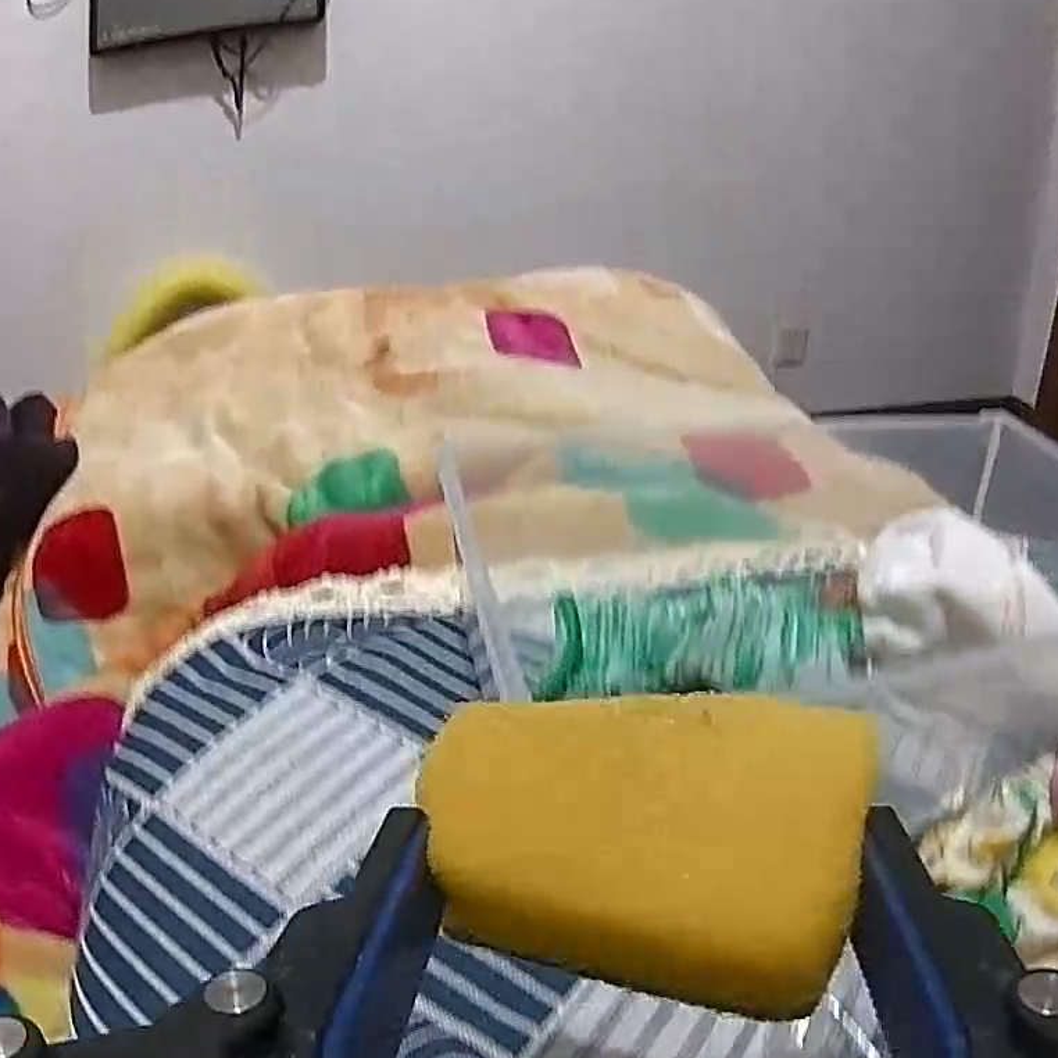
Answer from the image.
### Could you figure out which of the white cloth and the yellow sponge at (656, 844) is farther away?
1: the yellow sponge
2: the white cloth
2: the white cloth

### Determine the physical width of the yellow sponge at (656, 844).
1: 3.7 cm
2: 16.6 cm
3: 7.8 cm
1: 3.7 cm

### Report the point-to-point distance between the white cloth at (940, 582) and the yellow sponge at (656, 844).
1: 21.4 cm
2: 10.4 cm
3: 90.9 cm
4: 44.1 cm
1: 21.4 cm

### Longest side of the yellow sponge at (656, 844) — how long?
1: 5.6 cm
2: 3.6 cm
1: 5.6 cm

